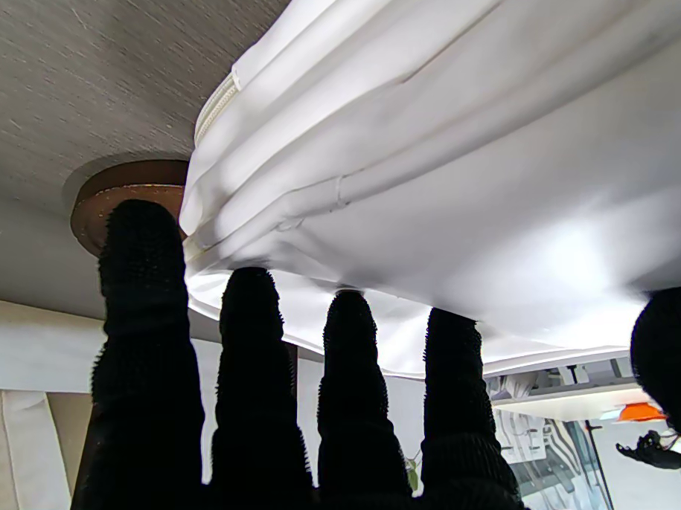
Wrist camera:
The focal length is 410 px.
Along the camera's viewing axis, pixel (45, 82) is 151 millimeters out.
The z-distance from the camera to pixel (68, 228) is 242 millimeters.
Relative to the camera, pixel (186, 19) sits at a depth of 134 millimeters.
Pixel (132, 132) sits 177 millimeters from the camera.
